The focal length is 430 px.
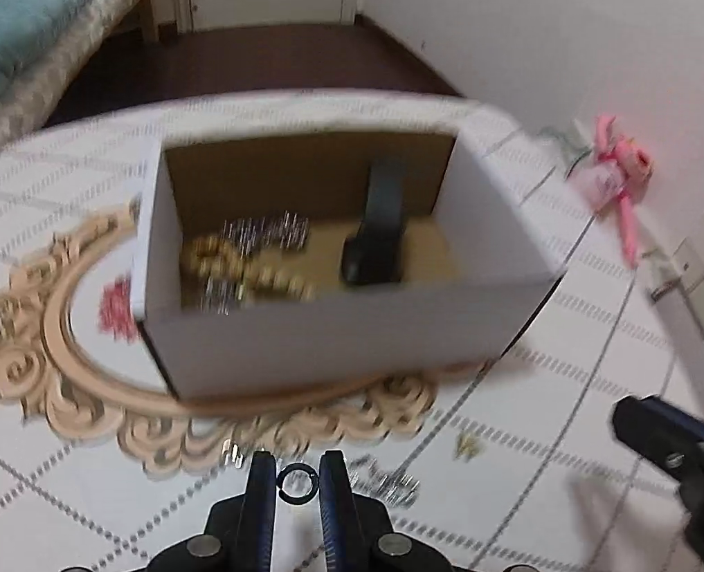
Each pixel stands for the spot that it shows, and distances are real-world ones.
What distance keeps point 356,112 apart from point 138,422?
1.077 feet

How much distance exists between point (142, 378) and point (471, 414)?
166 mm

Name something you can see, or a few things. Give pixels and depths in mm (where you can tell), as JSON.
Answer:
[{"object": "small dark ring", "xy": [296, 467]}, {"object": "black band", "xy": [376, 227]}, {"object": "open white cardboard box", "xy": [339, 325], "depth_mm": 163}]

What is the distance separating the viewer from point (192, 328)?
0.14 m

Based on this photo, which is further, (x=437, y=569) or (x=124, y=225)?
(x=124, y=225)

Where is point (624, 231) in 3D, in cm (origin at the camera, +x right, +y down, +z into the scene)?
(53.9, -12.8, 71.4)

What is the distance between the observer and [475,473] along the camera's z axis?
182mm

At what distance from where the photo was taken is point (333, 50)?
1680 mm

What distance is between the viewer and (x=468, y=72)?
126.6 cm

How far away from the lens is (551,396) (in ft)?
0.71

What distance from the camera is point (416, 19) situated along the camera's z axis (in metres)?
1.49

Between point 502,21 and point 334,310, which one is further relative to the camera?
point 502,21

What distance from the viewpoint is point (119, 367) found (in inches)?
7.48

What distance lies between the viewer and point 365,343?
17.8cm

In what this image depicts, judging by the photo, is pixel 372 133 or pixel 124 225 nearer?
pixel 372 133

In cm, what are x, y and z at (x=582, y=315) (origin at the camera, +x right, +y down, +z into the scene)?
(15.8, 1.4, 26.0)

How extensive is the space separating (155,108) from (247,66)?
134.5cm

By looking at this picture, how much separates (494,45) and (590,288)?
112.8cm
